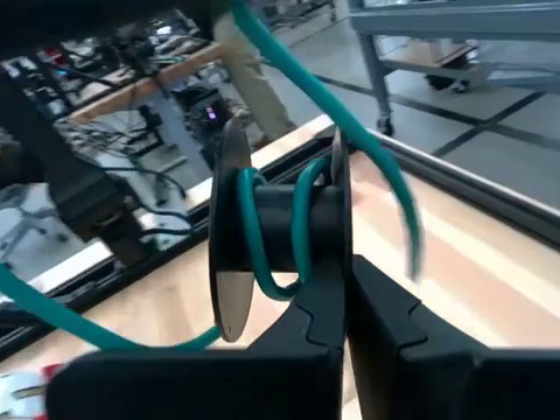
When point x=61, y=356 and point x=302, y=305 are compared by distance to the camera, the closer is point x=302, y=305.
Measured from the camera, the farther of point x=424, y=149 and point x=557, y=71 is point x=424, y=149.
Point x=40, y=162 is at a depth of 0.44 meters.
